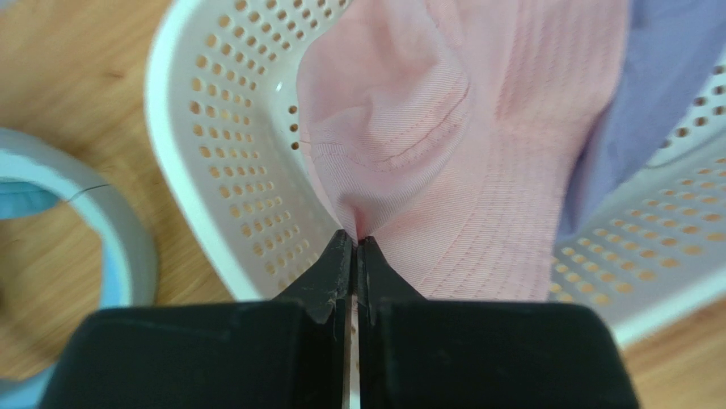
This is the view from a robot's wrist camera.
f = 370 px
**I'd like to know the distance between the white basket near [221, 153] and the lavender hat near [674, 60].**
The straight-line distance between the white basket near [221, 153] and the lavender hat near [674, 60] is 23.6 centimeters.

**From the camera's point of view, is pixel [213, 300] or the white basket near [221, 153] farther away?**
Between the white basket near [221, 153] and pixel [213, 300], the object deeper in the scene is pixel [213, 300].

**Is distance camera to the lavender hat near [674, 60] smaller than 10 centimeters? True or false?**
False.

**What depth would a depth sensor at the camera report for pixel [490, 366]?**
Pixel [490, 366] is at a depth of 3.1 centimeters.

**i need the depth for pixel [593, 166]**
From the lens, pixel [593, 166] is about 18.4 centimeters away.

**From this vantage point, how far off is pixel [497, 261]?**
Pixel [497, 261] appears at a camera distance of 17.5 centimeters.

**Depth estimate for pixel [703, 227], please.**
Pixel [703, 227] has a depth from the camera of 17.6 centimeters.

